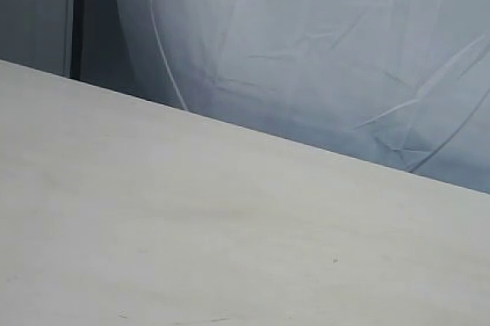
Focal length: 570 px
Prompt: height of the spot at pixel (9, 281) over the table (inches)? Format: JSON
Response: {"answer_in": 0.0}

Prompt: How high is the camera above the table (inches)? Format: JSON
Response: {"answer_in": 10.4}

